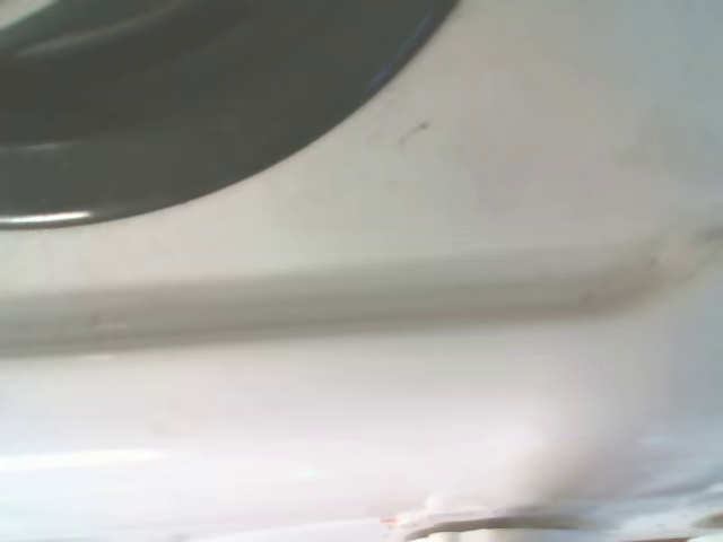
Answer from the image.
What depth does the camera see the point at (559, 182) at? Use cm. 11.8 cm.
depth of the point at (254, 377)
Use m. 0.106 m.
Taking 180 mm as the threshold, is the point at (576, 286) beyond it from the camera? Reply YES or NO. NO.
